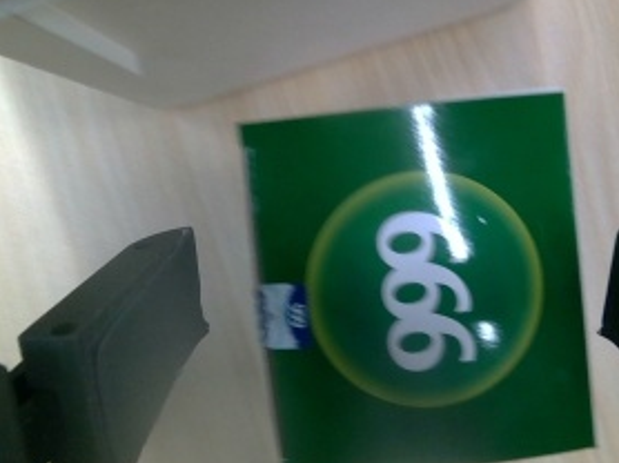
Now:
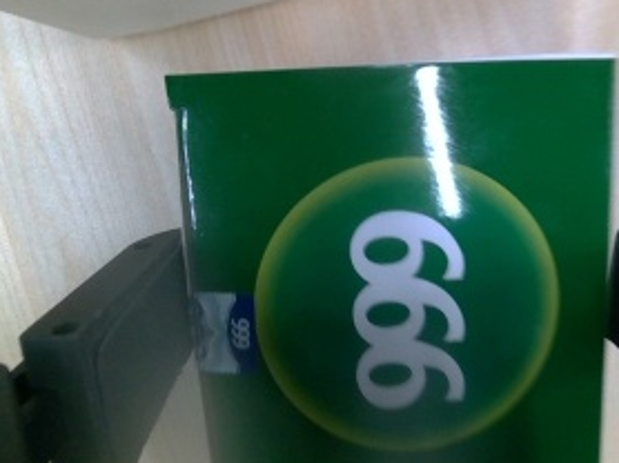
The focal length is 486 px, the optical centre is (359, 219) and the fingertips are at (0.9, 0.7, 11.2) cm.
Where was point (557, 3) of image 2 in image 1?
[528, 57]
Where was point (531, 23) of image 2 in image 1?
[508, 74]
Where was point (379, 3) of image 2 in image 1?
[383, 66]
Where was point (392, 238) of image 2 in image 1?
[408, 233]
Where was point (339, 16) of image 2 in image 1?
[351, 79]
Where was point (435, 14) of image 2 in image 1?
[429, 72]
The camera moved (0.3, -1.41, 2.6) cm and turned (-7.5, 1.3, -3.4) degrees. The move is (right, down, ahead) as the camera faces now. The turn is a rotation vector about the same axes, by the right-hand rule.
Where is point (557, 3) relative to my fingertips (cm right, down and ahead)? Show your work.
Same point in image 1: (528, 57)
Lens distortion: small
Corrected for the turn = (528, 57) rotated by (7.5, -1.3, 3.4) degrees = (536, -5)
Parallax in x = 536 - 557 = -21 px
Pixels from centre = 536 - 359 = 177 px
Depth = (focal length * move right - pixels from centre * move ahead) / parallax = (486 * 0.3 - 177 * 2.6) / (-21) = (145.8 - 460.2) / (-21) = -314.4 / (-21) = 15.0 cm
Right of the camera ~ 6.2 cm
Down from the camera ~ -6.8 cm
From the fingertips = (right, down, depth) - fingertips = (6.2, -6.8, 15.0) - (0.9, 0.7, 11.2) = (5.3, -7.5, 3.8) cm
Between the fingers? no
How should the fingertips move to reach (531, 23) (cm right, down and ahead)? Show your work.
Same point in image 1: (508, 74)
Lens distortion: small
Corrected for the turn = (508, 74) rotated by (7.5, -1.3, 3.4) degrees = (513, 12)
Parallax in x = 513 - 531 = -18 px
Pixels from centre = 513 - 359 = 154 px
Depth = (focal length * move right - pixels from centre * move ahead) / parallax = (486 * 0.3 - 154 * 2.6) / (-18) = (145.8 - 400.4) / (-18) = -254.6 / (-18) = 14.1 cm
Right of the camera = (x - centre x) * depth / focal length = (531 - 359) * 14.1 / 486 = 5.0 cm
Down from the camera = (y - centre y) * depth / focal length = (23 - 219) * 14.1 / 486 = -5.7 cm
From the fingertips = (right, down, depth) - fingertips = (5.0, -5.7, 14.1) - (0.9, 0.7, 11.2) = (4.1, -6.4, 2.9) cm
Between the fingers? no
